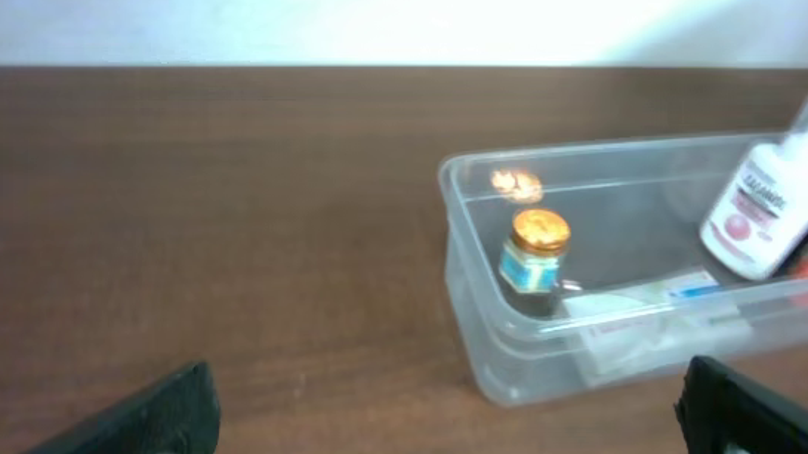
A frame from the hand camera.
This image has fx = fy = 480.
Question: Does a 19 millimetres opening suffice to grasp the small gold-lidded jar at column 536, row 243 across its width?
(A) No (B) Yes
Answer: A

Question: how big is the small gold-lidded jar at column 536, row 243 lengthwise
(A) 62 millimetres (B) 41 millimetres
Answer: A

Question: Let me know the depth of the small gold-lidded jar at column 536, row 243.
(A) 163 millimetres (B) 320 millimetres
Answer: B

